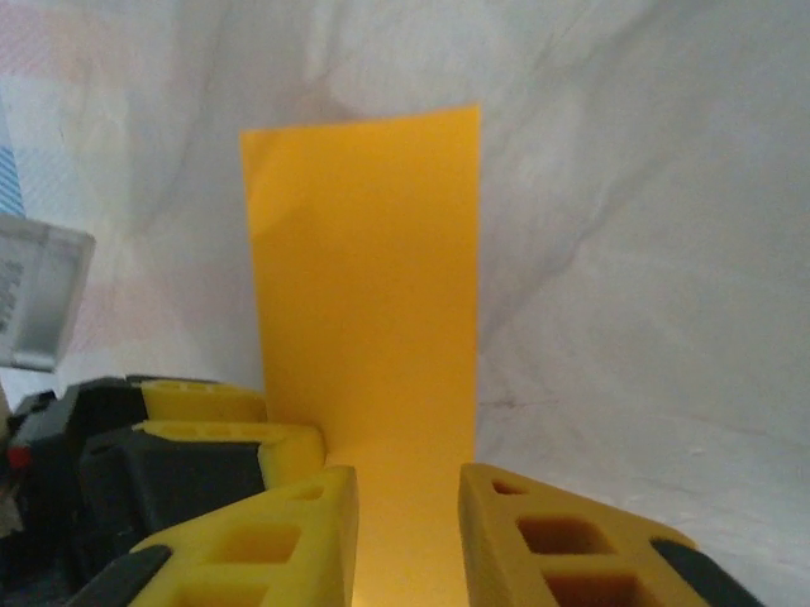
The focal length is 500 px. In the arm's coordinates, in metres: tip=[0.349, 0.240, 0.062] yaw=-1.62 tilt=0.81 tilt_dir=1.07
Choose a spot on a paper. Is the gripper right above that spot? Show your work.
Paper: pixel (363, 209)
Where the gripper would land: (539, 420)
Gap right in the picture ≈ -0.061 m
Gap up in the picture ≈ 0.057 m
Picture right, in the arm's axes = (cos(yaw), sin(yaw)) = (cos(-1.62), sin(-1.62)) = (-0.049, -0.999)
Picture up, in the arm's axes = (-sin(yaw), cos(yaw)) = (0.999, -0.049)
Move = gap right * picture right + gap up * picture up = -0.061 * (-0.049, -0.999) + 0.057 * (0.999, -0.049) = (0.060, 0.058) m
Target = tip + move = (0.349, 0.240) + (0.060, 0.058) = (0.409, 0.298) m
Length of the move = sqrt(0.060^2 + 0.058^2) = 0.083 m
Lined up (within 0.02 m)? 0.083 >= 0.02, so no
